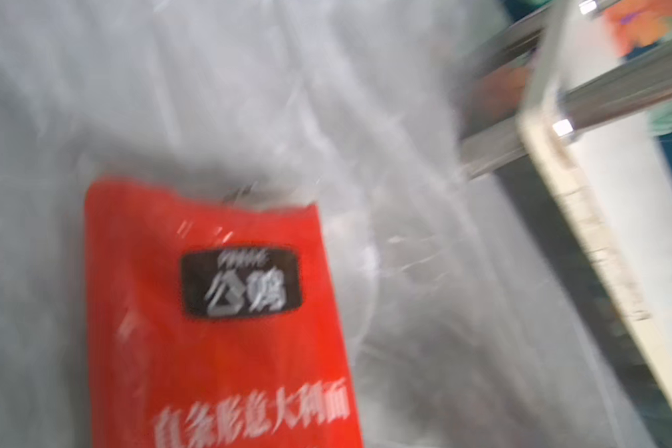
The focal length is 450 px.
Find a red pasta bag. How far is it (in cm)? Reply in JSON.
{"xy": [227, 437], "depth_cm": 13.3}
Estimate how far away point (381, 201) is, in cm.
25.0
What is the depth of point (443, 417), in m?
0.25
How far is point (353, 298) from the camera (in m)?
0.22
